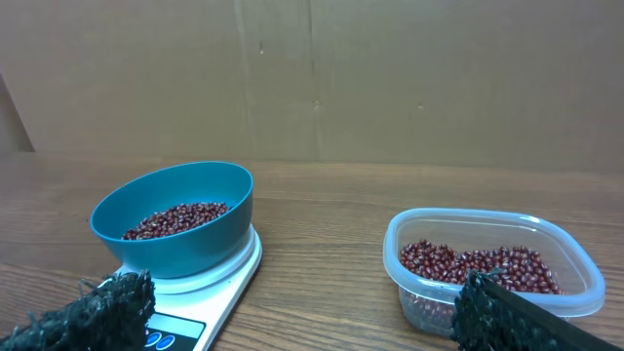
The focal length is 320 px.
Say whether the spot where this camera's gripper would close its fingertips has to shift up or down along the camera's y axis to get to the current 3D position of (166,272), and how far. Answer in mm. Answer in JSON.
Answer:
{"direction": "down", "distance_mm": 57}

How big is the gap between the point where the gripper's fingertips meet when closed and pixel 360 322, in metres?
0.234

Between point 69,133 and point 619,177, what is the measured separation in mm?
1152

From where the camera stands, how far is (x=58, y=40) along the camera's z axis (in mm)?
697

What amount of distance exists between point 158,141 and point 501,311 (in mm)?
784

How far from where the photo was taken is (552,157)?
535mm

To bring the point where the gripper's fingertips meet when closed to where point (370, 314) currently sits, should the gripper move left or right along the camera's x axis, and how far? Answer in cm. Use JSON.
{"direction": "right", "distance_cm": 6.0}

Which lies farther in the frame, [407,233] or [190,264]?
[407,233]

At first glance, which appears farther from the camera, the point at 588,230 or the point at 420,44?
the point at 420,44

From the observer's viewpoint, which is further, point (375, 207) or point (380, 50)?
point (380, 50)

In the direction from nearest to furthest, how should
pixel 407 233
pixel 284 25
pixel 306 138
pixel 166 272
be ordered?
1. pixel 166 272
2. pixel 407 233
3. pixel 284 25
4. pixel 306 138

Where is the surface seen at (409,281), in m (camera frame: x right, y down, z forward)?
(0.078, 0.084, 0.247)

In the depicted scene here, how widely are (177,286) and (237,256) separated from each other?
64 millimetres

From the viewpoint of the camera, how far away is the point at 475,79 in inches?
20.34

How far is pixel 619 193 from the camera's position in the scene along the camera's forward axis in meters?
0.457

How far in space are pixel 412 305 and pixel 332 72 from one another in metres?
0.428

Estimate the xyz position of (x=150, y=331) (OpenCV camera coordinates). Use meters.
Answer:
(-0.143, 0.142, 0.283)

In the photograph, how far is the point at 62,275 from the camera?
390mm

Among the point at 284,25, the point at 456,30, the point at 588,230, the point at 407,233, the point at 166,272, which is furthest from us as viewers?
the point at 284,25

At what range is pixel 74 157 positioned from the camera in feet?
2.623

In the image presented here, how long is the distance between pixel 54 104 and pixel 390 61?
808 millimetres

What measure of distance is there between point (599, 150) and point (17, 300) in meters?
0.841

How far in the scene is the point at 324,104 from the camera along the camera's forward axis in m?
0.601

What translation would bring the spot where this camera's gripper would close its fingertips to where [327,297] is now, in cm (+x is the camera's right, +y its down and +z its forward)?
(1.9, 9.4, 23.3)

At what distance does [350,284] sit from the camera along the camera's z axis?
342 mm

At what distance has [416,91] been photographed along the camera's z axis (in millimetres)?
548

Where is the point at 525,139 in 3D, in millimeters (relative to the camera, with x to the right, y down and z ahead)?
(367, -58, 534)
